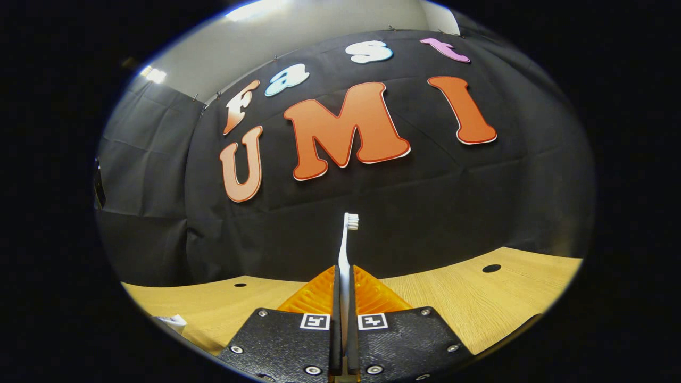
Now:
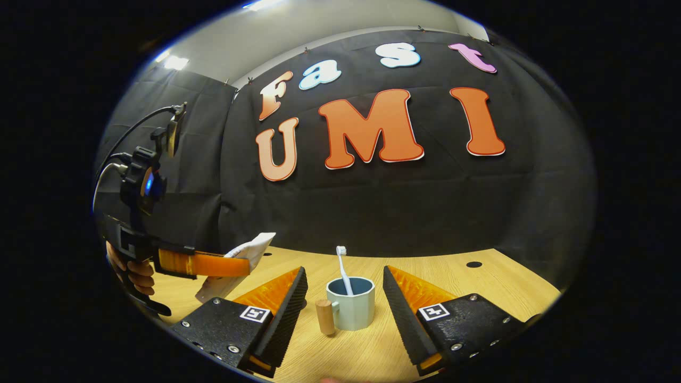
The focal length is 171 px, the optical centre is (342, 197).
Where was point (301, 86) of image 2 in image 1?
[267, 93]
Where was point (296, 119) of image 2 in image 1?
[259, 127]
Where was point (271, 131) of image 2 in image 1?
[234, 144]
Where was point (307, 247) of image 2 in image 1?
[286, 275]
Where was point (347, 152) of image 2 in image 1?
[319, 158]
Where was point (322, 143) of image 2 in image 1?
[289, 151]
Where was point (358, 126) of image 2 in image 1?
[329, 126]
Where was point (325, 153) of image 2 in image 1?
[293, 162]
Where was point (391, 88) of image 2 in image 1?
[364, 81]
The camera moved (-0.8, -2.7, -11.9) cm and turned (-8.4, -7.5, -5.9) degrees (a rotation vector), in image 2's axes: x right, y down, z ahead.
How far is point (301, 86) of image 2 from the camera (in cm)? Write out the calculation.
Match in image 1: (267, 93)
Lens distortion: too large to triangulate
Depth ≈ 63.1 cm
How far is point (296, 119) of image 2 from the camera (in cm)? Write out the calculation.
Match in image 1: (259, 127)
Lens distortion: too large to triangulate
Depth ≈ 66.3 cm
